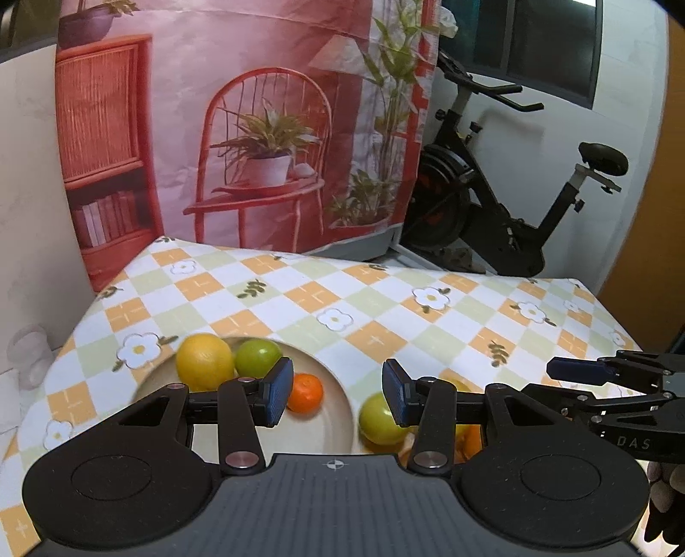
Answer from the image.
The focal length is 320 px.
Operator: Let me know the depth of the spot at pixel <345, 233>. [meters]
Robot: 1.185 meters.
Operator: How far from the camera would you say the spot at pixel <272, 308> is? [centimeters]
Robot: 40.0 centimeters.
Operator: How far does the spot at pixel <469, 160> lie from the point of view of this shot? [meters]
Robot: 1.185 meters.
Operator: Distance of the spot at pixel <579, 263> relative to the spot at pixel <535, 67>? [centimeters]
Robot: 98.4 centimeters.
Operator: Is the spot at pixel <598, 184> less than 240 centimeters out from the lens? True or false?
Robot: True.
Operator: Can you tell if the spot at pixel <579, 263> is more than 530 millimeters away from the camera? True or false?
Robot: True.
